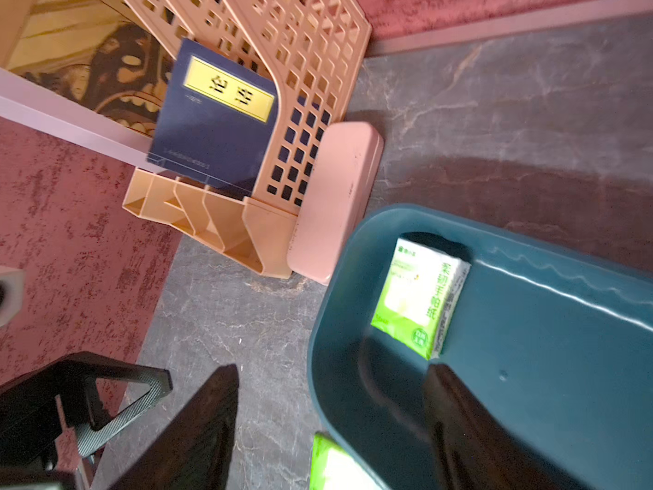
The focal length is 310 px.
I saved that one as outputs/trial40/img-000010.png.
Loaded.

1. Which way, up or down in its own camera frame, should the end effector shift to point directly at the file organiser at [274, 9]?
up
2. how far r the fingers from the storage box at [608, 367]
0.198 m
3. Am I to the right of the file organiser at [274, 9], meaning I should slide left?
yes
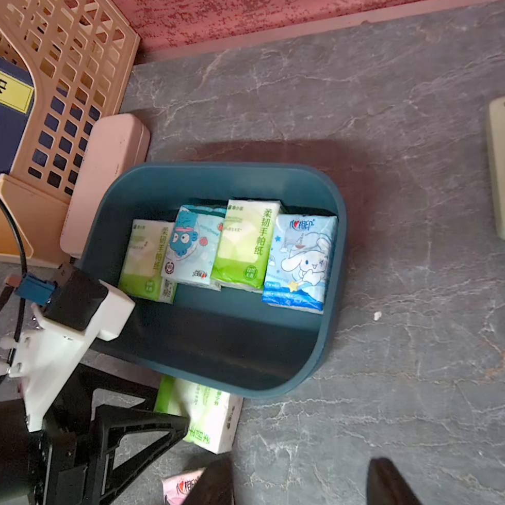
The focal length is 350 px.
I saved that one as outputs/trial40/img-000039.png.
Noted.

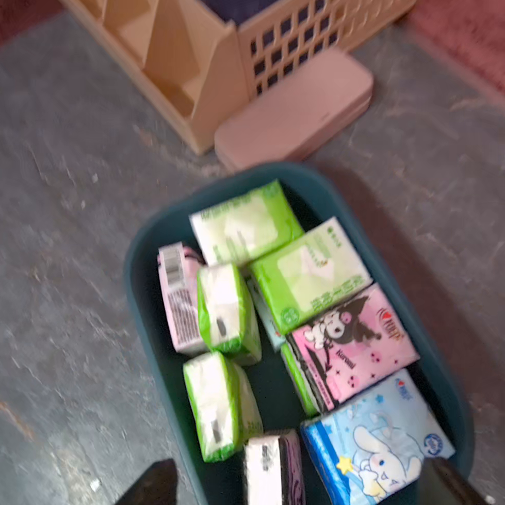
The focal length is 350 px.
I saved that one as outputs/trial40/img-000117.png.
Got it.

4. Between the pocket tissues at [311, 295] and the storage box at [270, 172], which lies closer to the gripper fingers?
the pocket tissues
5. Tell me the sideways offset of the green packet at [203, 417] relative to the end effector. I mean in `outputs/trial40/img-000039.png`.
left by 0.075 m
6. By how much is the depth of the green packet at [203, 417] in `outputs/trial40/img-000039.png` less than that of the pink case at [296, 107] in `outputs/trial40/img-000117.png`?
0.050 m
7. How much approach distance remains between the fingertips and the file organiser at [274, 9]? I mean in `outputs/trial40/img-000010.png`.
0.291 m
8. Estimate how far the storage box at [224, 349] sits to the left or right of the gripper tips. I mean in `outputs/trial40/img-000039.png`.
left by 0.066 m
